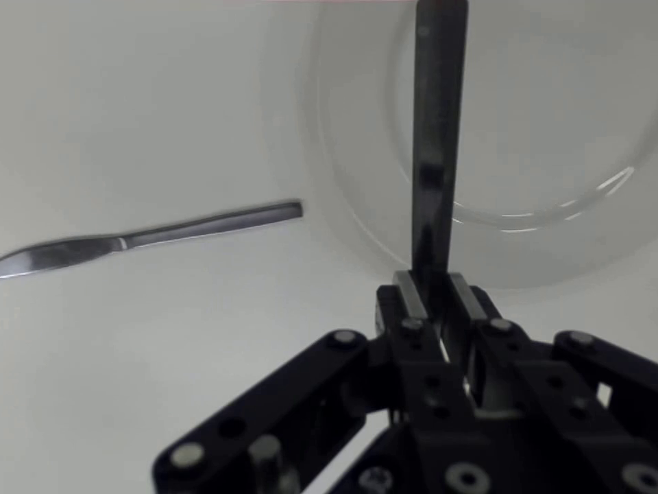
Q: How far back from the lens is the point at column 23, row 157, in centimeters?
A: 27.4
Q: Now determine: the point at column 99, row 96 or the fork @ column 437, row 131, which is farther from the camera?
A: point at column 99, row 96
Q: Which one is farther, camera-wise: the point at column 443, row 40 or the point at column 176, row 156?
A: point at column 176, row 156
